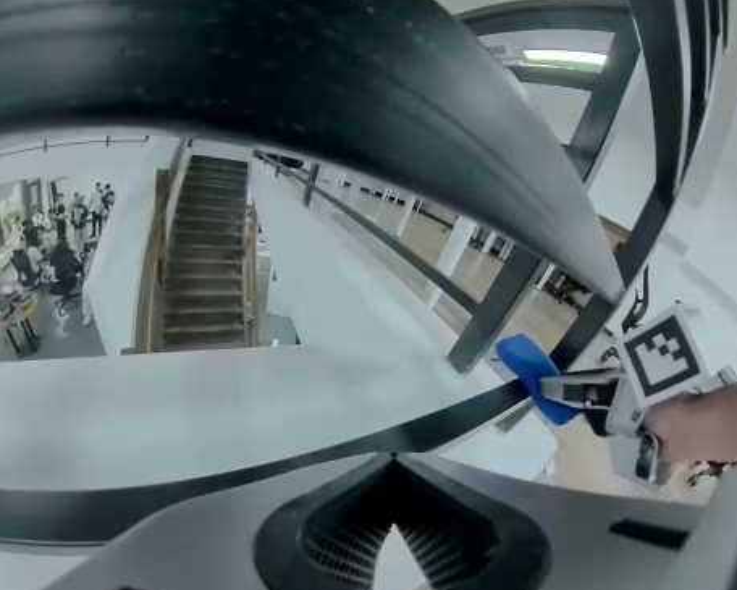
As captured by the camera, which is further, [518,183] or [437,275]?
[437,275]

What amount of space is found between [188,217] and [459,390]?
15.689ft

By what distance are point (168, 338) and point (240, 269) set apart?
1.499 metres

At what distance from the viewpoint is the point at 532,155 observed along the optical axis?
16.4cm

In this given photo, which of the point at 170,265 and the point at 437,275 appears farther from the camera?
the point at 170,265

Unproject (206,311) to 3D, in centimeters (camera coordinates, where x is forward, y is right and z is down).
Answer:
(325.2, -236.6, 17.6)

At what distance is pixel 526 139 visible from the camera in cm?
16.6

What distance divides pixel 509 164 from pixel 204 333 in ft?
12.703

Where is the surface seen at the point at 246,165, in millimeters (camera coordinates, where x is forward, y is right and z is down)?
(4649, -2521, -2713)

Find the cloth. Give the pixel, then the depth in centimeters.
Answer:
(524, 359), 29.3 centimeters

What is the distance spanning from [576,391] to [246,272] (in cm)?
421.8

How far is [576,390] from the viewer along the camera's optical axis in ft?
0.675

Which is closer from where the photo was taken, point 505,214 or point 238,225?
point 505,214

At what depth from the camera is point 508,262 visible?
17.17 inches

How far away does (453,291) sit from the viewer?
552 mm

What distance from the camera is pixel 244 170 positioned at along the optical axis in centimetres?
459.2

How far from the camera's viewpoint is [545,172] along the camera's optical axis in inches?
6.40

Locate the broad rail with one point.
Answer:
[273, 46]

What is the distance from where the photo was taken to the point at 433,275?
611 millimetres
